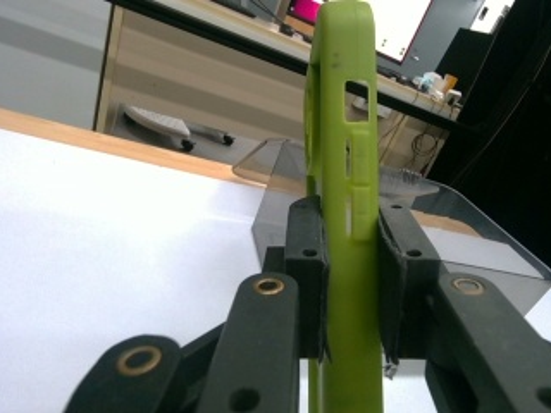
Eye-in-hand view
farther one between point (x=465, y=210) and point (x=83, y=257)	point (x=465, y=210)
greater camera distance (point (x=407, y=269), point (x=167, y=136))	point (x=167, y=136)
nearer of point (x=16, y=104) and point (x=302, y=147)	point (x=302, y=147)
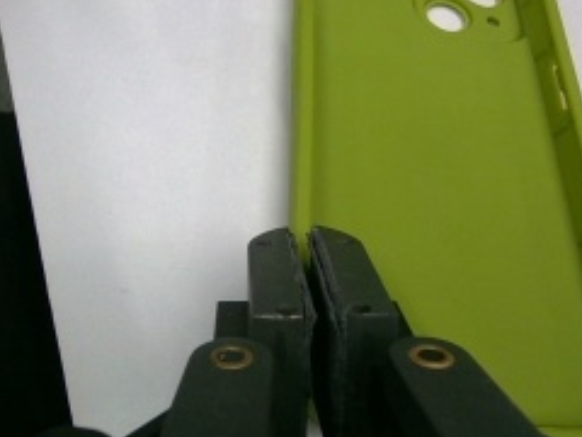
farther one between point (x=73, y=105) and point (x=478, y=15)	point (x=478, y=15)
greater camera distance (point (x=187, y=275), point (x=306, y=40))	point (x=306, y=40)
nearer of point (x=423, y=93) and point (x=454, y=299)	point (x=454, y=299)
